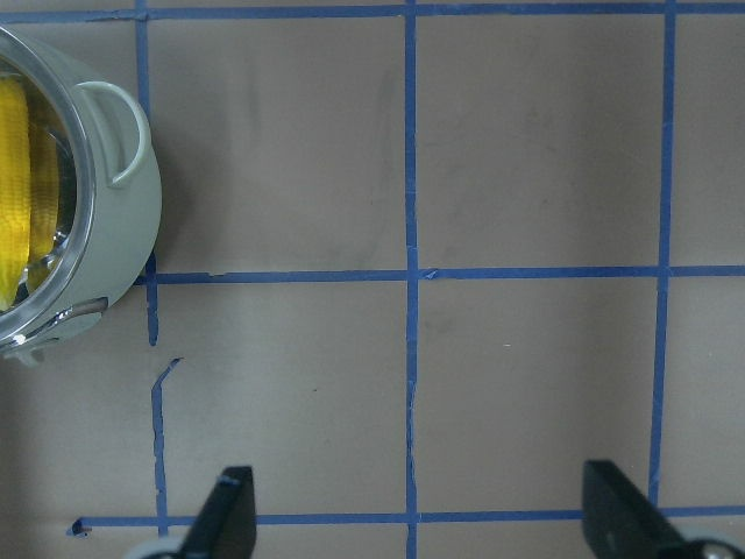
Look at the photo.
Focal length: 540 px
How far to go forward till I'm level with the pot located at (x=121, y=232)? approximately 0.251 m
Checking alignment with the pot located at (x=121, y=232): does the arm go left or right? left
